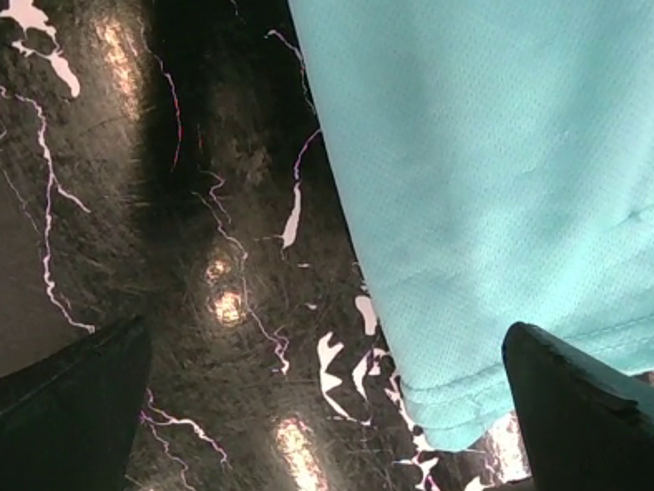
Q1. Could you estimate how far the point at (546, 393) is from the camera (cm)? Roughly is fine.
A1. 12 cm.

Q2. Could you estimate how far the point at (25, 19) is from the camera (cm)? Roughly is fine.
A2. 16 cm.

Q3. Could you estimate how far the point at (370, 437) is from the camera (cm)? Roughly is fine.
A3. 22 cm.

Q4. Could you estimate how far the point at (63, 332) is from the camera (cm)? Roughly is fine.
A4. 19 cm.

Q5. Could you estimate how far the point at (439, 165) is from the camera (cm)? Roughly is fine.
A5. 17 cm.

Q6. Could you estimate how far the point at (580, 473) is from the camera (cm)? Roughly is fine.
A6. 11 cm.

